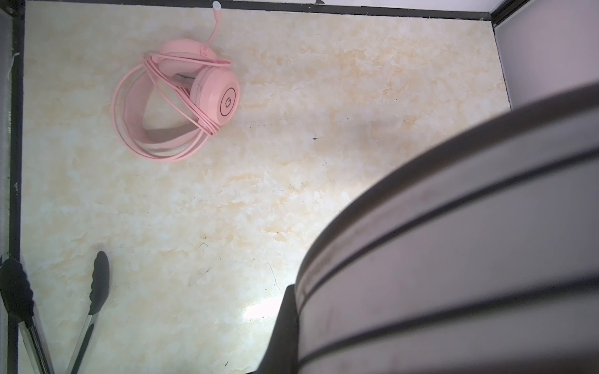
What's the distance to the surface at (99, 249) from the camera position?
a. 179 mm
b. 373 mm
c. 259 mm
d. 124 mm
b.
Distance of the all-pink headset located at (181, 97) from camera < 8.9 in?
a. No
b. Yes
a.
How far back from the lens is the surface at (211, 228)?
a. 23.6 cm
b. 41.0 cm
b.
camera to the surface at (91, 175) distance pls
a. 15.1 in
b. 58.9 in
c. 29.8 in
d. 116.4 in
a.
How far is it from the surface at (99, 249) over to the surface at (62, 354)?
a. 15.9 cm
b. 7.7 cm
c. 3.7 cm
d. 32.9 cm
a.
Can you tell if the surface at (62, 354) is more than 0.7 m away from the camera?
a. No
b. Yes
a.
